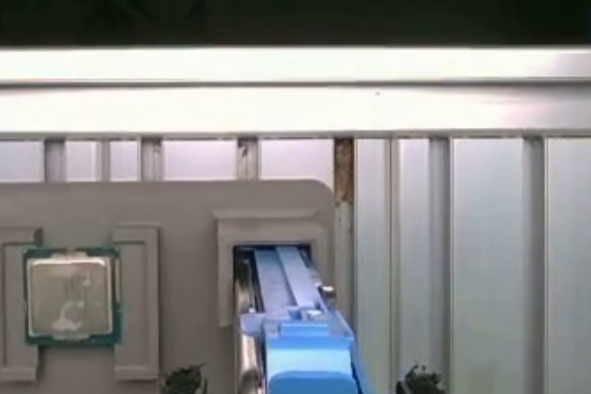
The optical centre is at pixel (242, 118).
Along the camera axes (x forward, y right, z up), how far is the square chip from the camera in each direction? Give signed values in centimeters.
(26.9, -6.6, -6.9)
